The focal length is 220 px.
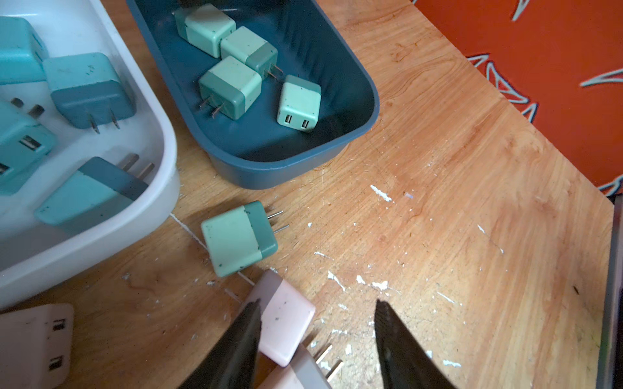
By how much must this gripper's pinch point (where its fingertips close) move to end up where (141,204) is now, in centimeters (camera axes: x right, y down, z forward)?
(-9.0, -4.3, 1.7)

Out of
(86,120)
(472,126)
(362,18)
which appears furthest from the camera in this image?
(362,18)

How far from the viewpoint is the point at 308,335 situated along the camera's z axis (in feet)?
0.559

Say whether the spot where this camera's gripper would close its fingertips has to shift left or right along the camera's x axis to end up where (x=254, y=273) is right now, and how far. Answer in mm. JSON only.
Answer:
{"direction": "left", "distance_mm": 49}

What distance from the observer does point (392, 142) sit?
0.917 feet

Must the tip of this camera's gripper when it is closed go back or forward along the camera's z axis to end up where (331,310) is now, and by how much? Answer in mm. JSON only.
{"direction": "forward", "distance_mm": 87}

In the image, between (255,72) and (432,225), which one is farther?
(432,225)

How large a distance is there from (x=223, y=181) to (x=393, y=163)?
0.634ft

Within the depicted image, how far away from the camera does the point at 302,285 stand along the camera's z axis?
0.183m

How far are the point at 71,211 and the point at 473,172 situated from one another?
0.409m

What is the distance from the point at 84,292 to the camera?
0.142 meters

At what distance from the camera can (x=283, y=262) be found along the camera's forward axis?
0.608 ft

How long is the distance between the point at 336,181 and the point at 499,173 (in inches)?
10.40

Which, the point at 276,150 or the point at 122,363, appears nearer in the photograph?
the point at 122,363

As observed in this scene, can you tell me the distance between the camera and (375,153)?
10.38 inches

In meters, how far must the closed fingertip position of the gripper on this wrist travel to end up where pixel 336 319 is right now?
0.101

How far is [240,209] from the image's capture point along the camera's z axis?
16.6cm

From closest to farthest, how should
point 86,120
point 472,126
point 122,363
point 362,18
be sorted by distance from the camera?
1. point 122,363
2. point 86,120
3. point 472,126
4. point 362,18

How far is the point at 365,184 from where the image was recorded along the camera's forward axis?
0.241 meters

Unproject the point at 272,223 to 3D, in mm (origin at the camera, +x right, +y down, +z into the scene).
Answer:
(-38, 29, 195)

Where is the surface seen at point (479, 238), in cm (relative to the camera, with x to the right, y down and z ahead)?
(19.7, 5.7, 26.1)

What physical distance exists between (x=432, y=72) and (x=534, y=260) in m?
0.299

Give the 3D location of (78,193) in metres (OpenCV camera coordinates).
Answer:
(-0.147, 0.003, 0.135)

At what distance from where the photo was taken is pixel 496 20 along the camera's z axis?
429 mm

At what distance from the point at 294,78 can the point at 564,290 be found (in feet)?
1.324

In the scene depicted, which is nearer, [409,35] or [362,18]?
[362,18]

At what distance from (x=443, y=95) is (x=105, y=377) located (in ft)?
1.550
